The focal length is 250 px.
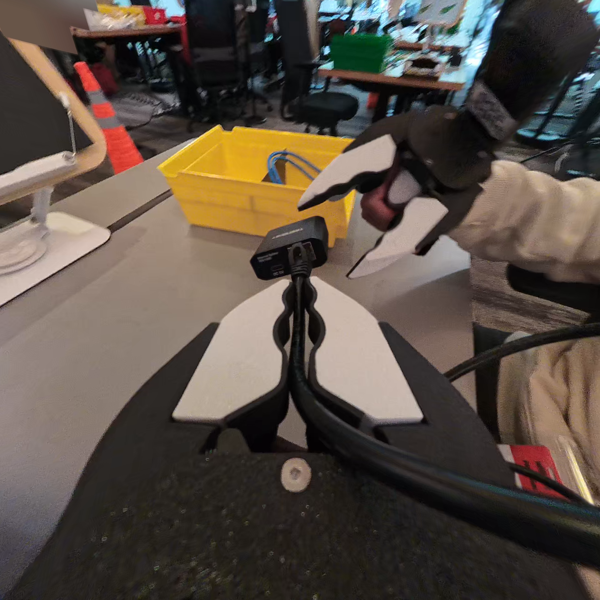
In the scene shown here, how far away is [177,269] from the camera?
0.381 m

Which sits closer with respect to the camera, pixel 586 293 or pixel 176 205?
pixel 586 293

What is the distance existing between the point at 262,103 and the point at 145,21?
5.019 ft

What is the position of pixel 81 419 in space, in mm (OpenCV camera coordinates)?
(-211, 115, 242)

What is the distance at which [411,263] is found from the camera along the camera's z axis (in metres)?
0.402

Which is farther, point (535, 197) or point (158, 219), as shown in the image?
point (158, 219)

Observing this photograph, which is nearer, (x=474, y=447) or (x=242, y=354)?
(x=474, y=447)

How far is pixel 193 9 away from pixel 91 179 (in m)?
1.574

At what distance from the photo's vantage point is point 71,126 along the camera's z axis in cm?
32.2

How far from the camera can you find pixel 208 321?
321mm

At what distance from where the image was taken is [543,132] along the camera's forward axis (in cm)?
285.5

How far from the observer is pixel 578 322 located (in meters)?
1.211

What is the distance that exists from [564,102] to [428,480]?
227.22 inches

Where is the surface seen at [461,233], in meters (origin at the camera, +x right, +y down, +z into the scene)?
(0.196, -0.081, 0.306)

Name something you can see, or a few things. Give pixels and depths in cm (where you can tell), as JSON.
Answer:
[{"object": "grey table", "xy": [130, 308], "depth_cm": 33.0}, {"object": "monitor stand", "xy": [48, 233], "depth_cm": 42.3}, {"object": "small black switch", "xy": [287, 243], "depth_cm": 16.7}, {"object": "black ethernet cord", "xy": [298, 341]}, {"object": "orange cone", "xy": [103, 113], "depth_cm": 145.6}, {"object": "yellow bin", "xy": [259, 194], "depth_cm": 36.7}]

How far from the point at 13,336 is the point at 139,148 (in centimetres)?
282.9

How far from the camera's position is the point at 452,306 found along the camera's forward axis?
1.135 feet

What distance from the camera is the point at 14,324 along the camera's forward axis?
0.310 metres
